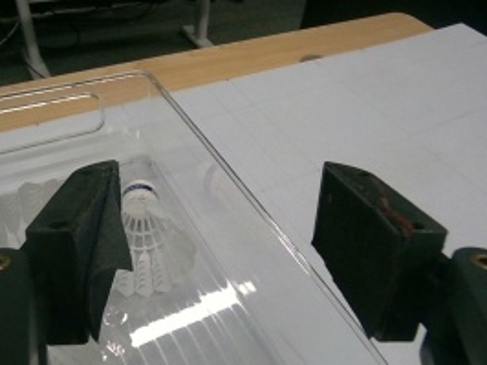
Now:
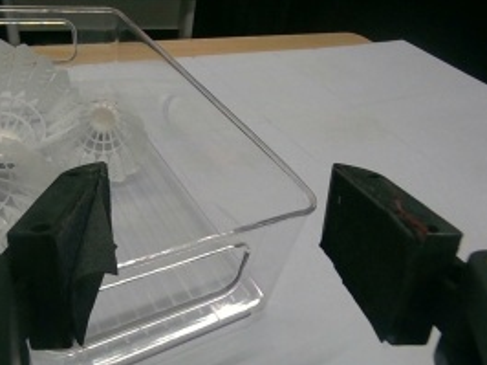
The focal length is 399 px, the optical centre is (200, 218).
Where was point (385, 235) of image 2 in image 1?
on the gripper
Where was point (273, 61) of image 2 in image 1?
[317, 75]
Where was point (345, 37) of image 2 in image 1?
[396, 24]
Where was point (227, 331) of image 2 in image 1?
out of view
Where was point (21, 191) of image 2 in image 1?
hidden
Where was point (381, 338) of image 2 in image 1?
on the gripper
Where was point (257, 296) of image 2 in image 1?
out of view
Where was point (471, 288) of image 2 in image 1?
on the gripper
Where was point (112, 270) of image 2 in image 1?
on the gripper
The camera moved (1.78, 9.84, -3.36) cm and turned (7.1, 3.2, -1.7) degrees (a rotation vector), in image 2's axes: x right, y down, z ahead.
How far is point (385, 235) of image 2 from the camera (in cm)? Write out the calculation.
Match in image 1: it moves with the camera, so can't triangulate
Estimated depth ≈ 8.4 cm
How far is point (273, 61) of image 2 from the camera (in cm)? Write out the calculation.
Match in image 1: (317, 75)
Lens distortion: small
Corrected for the turn = (317, 75) rotated by (-7.1, -3.2, 1.7) degrees = (293, 133)
Shift in y = 133 − 61 = 72 px
Pixels from centre = 133 − 218 = -85 px
Depth = (focal length × move down − pixels from centre × move ahead) ÷ shift = (399 × 9.84 − (-85) × (-3.36)) ÷ 72 = (3926.16 − 285.6) ÷ 72 = 3640.56 ÷ 72 = 50.6 cm
